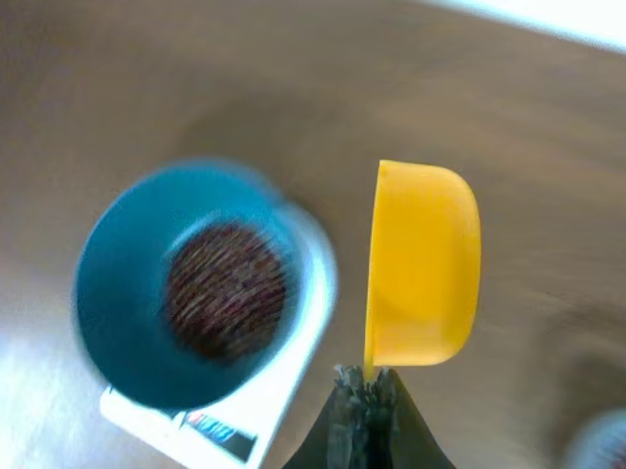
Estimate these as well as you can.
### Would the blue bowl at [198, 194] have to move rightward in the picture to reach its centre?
yes

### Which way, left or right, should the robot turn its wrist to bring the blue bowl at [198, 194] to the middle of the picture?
left

